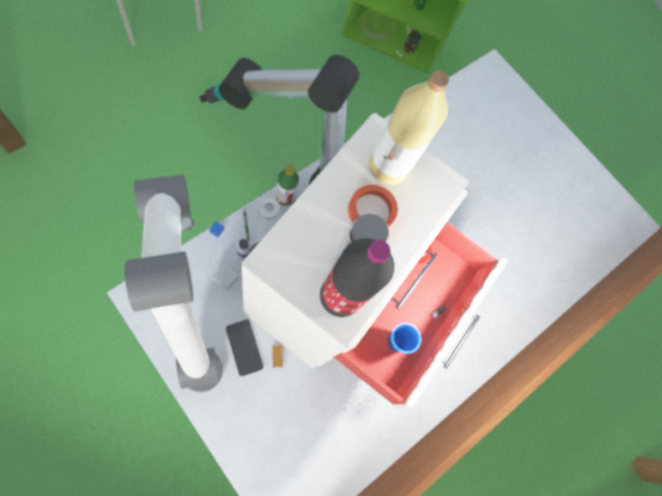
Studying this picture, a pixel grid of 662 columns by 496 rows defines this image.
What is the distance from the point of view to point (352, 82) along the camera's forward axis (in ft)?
3.809

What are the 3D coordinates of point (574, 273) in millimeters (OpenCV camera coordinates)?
(823, 85, 1716)

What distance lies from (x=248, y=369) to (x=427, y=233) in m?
0.701

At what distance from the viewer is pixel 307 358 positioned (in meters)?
1.387

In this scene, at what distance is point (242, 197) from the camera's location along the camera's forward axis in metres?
2.489

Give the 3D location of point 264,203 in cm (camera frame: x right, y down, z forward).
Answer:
(-21.9, -14.6, 159.2)

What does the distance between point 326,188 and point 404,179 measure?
177mm

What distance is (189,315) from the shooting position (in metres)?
0.956

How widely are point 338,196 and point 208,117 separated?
1.776 meters

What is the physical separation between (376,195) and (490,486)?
1794 mm

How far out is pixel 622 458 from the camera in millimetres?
2402

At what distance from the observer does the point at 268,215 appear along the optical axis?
5.190ft

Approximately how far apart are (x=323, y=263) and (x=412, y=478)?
614 millimetres

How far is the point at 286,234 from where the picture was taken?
1.014m

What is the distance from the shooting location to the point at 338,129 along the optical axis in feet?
4.252

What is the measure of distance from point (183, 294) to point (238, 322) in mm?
671

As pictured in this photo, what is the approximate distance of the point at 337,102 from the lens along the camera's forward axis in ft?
3.766

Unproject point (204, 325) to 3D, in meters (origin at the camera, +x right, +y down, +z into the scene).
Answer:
(-0.382, 0.232, 1.464)
